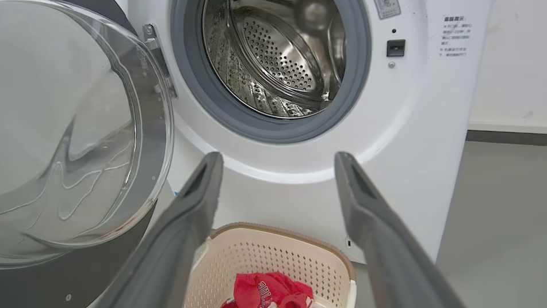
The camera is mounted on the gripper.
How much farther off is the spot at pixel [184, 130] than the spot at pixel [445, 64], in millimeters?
257 mm.
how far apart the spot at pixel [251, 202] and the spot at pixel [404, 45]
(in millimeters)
433 mm.
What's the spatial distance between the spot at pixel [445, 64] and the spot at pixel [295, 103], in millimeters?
538 mm.
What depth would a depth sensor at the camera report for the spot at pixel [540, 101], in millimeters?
827 mm.
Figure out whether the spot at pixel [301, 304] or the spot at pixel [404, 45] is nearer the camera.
The spot at pixel [404, 45].
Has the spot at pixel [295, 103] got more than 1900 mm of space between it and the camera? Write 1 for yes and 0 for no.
0
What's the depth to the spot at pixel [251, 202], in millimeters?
640 mm.
